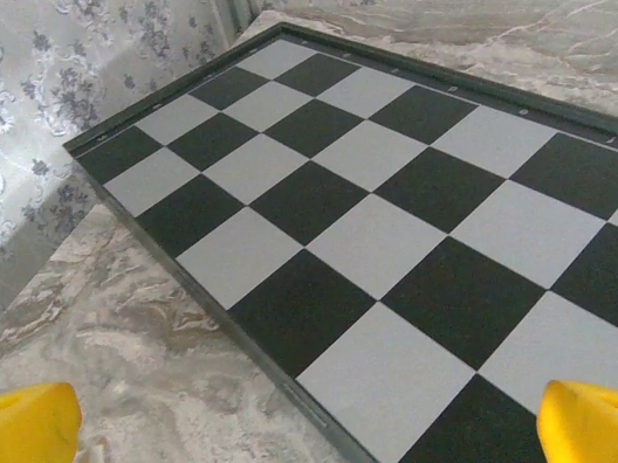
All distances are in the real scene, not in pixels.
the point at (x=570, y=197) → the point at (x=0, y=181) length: 33.1 cm
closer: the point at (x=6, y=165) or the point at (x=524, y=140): The point at (x=524, y=140)
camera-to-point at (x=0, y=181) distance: 30.0 cm
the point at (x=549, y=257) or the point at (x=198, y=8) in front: The point at (x=549, y=257)
